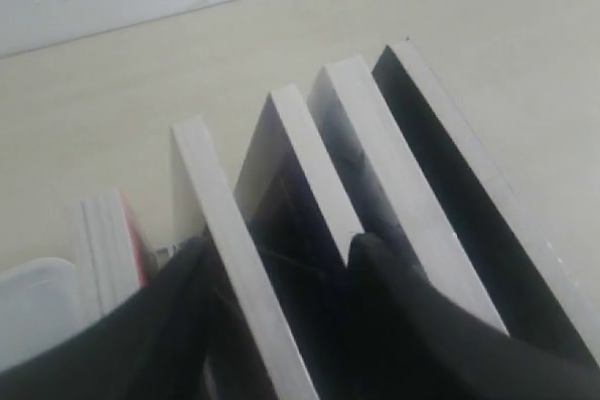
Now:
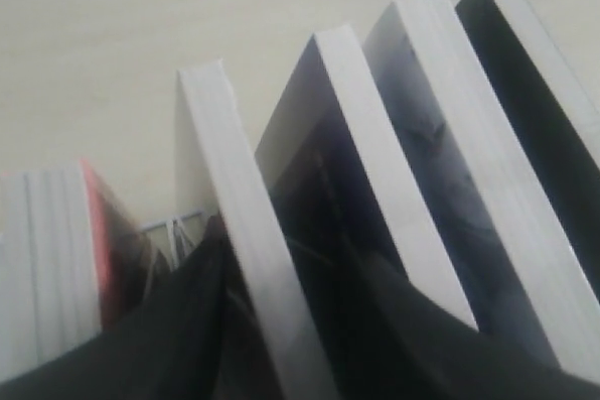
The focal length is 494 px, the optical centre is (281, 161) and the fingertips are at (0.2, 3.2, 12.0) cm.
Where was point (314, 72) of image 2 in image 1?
[273, 121]
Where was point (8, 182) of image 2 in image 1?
[70, 207]
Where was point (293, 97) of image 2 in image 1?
[261, 140]
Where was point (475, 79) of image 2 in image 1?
[389, 127]
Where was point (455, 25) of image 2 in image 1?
[371, 84]
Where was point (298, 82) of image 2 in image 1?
[263, 128]
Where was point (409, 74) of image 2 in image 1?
[341, 124]
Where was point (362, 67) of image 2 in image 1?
[307, 117]
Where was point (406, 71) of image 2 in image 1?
[339, 121]
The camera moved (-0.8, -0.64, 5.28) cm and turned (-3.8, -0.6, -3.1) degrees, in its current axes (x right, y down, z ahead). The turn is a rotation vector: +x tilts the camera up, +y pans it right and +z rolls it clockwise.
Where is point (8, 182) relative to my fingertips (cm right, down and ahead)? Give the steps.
Match in image 1: (70, 207)
Lens distortion: small
Corrected for the turn = (70, 207) rotated by (3.8, 0.6, 3.1) degrees = (75, 163)
Shift in x = 75 - 8 = 67 px
Pixels from centre = 75 - 281 = -206 px
Depth = (focal length * move right - pixels from centre * move ahead) / shift = (494 * (-0.8) - (-206) * 5.28) / 67 = (-395.2 - (-1087.68)) / 67 = 692.48 / 67 = 10.3 cm
Right of the camera = (x - centre x) * depth / focal length = (8 - 281) * 10.3 / 494 = -5.7 cm
Down from the camera = (y - centre y) * depth / focal length = (182 - 161) * 10.3 / 494 = 0.4 cm
From the fingertips = (right, down, depth) - fingertips = (-5.7, 0.4, 10.3) - (0.2, 3.2, 12.0) = (-5.9, -2.8, -1.7) cm
Between the fingers? no
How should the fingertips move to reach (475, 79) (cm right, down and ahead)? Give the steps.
Match in image 1: (389, 127)
Lens distortion: small
Corrected for the turn = (389, 127) rotated by (3.8, 0.6, 3.1) degrees = (398, 100)
Shift in x = 398 - 475 = -77 px
Pixels from centre = 398 - 281 = 117 px
Depth = (focal length * move right - pixels from centre * move ahead) / shift = (494 * (-0.8) - 117 * 5.28) / (-77) = (-395.2 - 617.76) / (-77) = -1012.96 / (-77) = 13.2 cm
Right of the camera = (x - centre x) * depth / focal length = (475 - 281) * 13.2 / 494 = 5.2 cm
Down from the camera = (y - centre y) * depth / focal length = (79 - 161) * 13.2 / 494 = -2.2 cm
From the fingertips = (right, down, depth) - fingertips = (5.2, -2.2, 13.2) - (0.2, 3.2, 12.0) = (5.0, -5.4, 1.2) cm
Between the fingers? no
